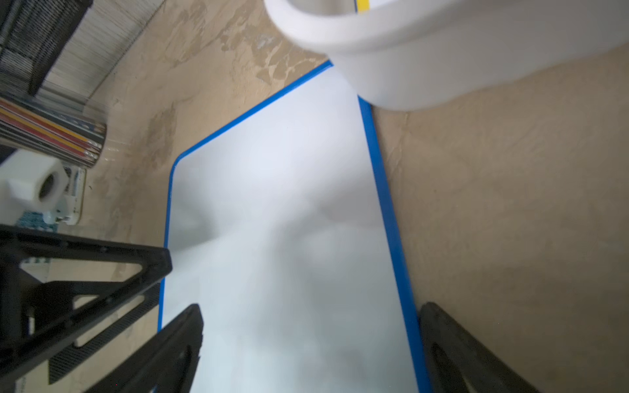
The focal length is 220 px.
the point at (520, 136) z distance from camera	0.094 m
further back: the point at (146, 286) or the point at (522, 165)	the point at (146, 286)
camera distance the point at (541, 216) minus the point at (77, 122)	-0.288 m
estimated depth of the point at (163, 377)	0.077 m
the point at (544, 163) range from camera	0.089 m
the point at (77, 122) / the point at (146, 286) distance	0.416 m
